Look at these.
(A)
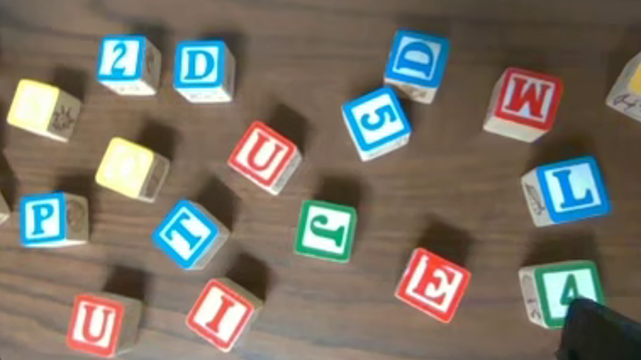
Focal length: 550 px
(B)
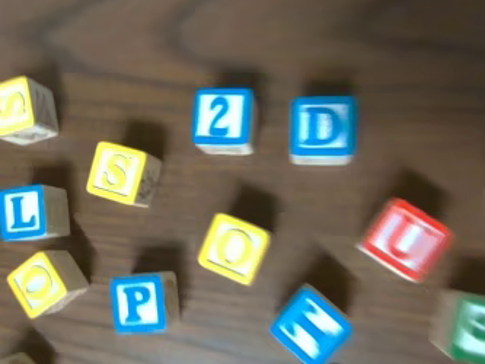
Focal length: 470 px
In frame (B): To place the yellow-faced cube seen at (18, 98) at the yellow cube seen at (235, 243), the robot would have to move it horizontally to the right in the image.
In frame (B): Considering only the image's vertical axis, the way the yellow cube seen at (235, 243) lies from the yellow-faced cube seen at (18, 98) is down.
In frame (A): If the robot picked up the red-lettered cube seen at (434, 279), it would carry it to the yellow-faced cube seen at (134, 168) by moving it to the left in the frame.
